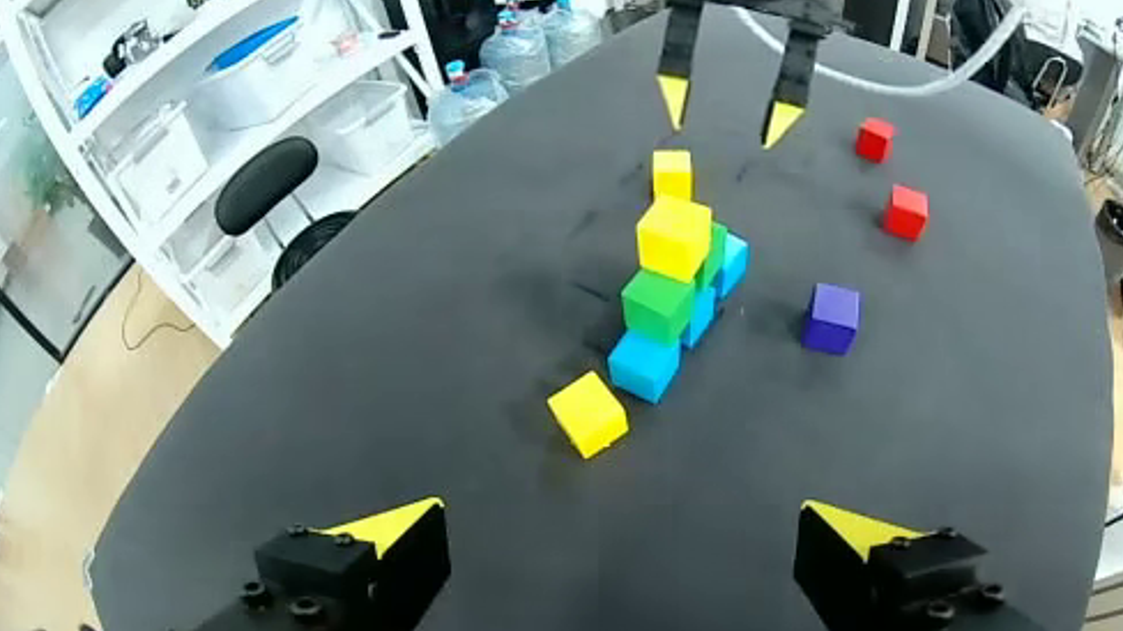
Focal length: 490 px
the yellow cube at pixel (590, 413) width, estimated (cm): 3.1
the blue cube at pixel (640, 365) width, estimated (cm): 3.6
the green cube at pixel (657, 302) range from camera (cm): 25.1
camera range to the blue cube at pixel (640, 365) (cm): 26.4
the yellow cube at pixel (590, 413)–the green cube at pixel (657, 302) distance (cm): 6.7
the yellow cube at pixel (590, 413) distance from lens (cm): 25.1
